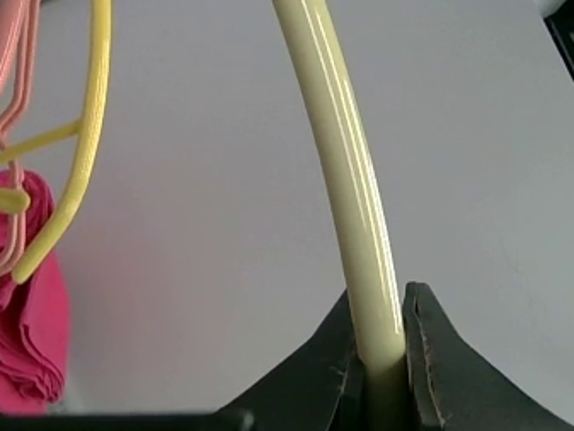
The picture puts the surface at (183, 176) at a depth of 98 centimeters.
Between the surface at (288, 108) and the surface at (355, 258), the lens is nearest to the surface at (355, 258).
The z-distance from the camera to the surface at (462, 206) is 94 centimeters.
The distance from the camera to the surface at (450, 293) comes out to 93 centimeters.
From the viewpoint of this photo, the surface at (493, 147) is 93 centimeters away.
distance from the surface at (493, 147) to the surface at (462, 206) is roughly 10 centimeters
The depth of the surface at (525, 133) is 93 centimeters.
